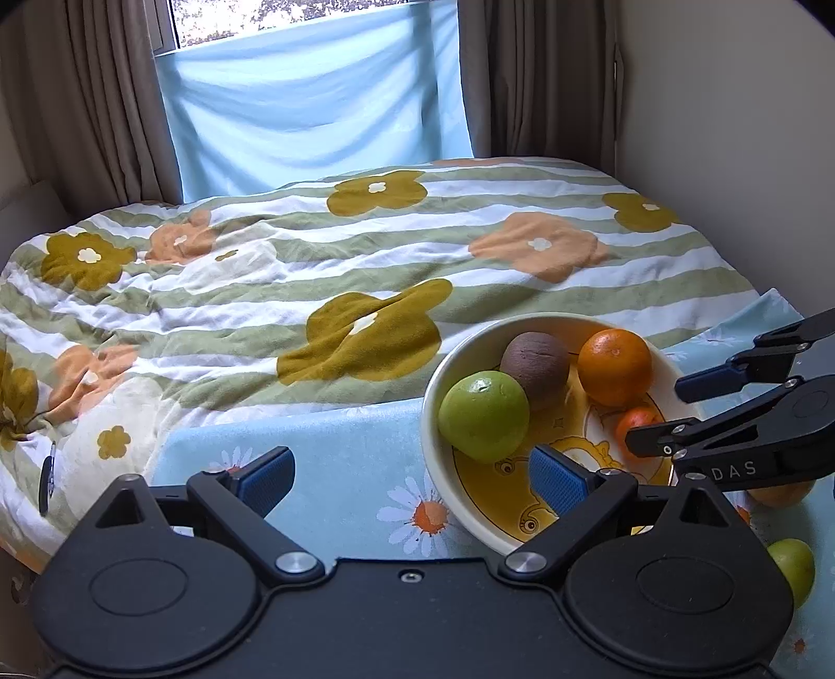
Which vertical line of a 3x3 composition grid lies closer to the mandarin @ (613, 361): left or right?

right

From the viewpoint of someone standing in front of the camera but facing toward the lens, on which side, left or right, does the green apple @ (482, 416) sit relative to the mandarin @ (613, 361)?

right

